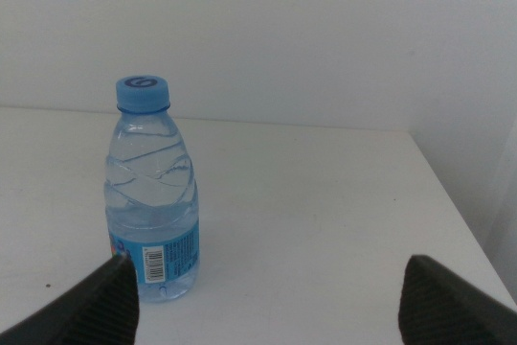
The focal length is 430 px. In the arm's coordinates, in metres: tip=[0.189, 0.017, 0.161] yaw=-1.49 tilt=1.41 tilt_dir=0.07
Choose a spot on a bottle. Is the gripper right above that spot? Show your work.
Bottle: pixel (149, 183)
Where the gripper would land: below the image
Gap right in the image ≈ -0.068 m
Gap up in the image ≈ 0.156 m
Image right, in the arm's axes = (cos(yaw), sin(yaw)) = (cos(-1.49), sin(-1.49)) = (0.081, -0.997)
Image up, in the arm's axes = (-sin(yaw), cos(yaw)) = (0.997, 0.081)
Move = gap right × image right + gap up × image up = -0.068 × (0.081, -0.997) + 0.156 × (0.997, 0.081) = (0.150, 0.080) m
Goal = tip + move = (0.189, 0.017) + (0.150, 0.080) = (0.339, 0.097) m
Length of the move = √(0.150² + 0.080²) = 0.170 m
Lined up (within 0.02 m)? 0.170 ≥ 0.02, so no
